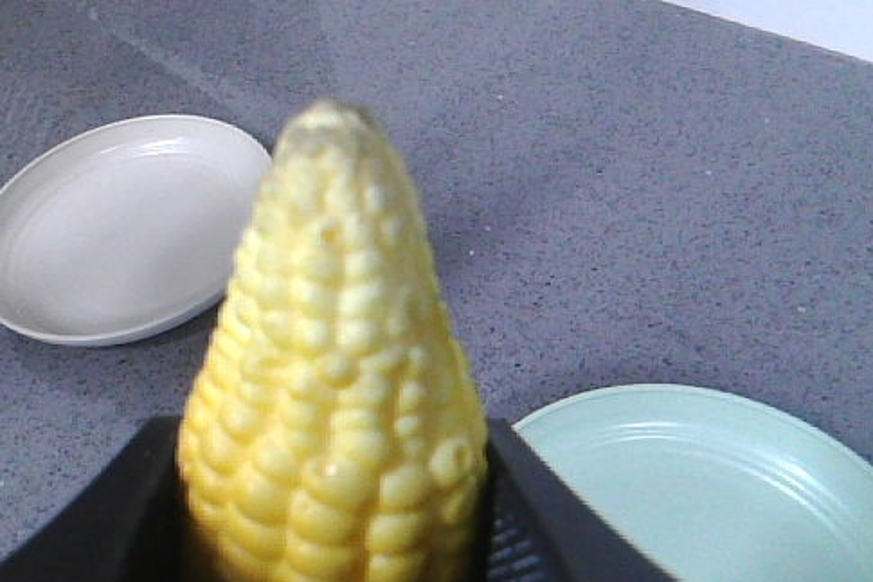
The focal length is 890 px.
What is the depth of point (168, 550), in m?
0.098
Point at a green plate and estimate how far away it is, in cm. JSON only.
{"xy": [728, 525], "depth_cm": 37.8}
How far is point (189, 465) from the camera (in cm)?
10.0
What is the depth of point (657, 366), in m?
0.445
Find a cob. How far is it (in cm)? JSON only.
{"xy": [332, 453], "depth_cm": 8.9}
